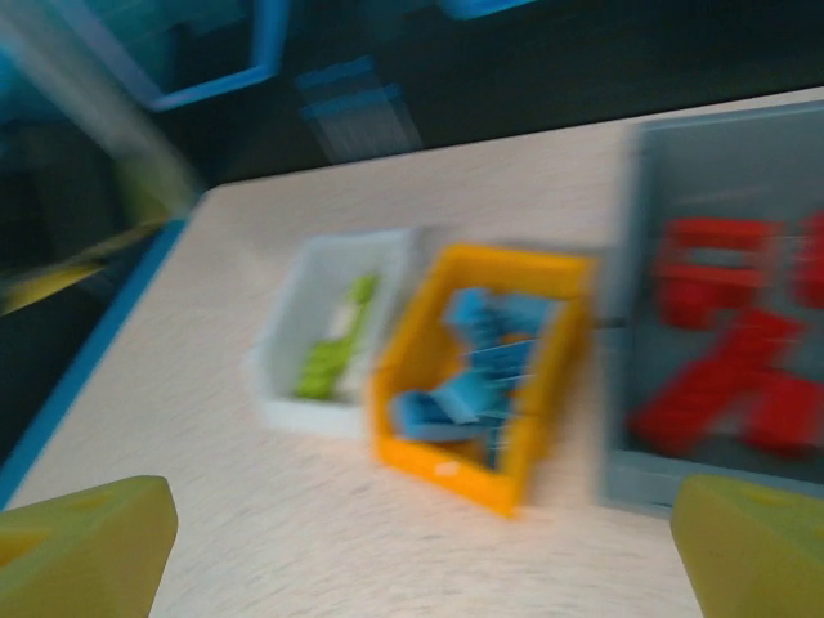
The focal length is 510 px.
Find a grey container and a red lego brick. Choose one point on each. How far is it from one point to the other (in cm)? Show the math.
Grey container: pixel (742, 164), depth: about 34.6 cm
Red lego brick: pixel (786, 421), depth: about 28.7 cm
Difference in the image plane: about 16.6 cm
Depth difference = 34.6 - 28.7 = 5.9 cm
Total distance = sqrt(difference in the image plane^2 + depth difference^2) = sqrt(16.6^2 + 5.9^2) = 17.6 cm
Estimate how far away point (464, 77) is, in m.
0.551
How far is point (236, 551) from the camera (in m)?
0.421
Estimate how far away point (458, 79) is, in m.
0.554
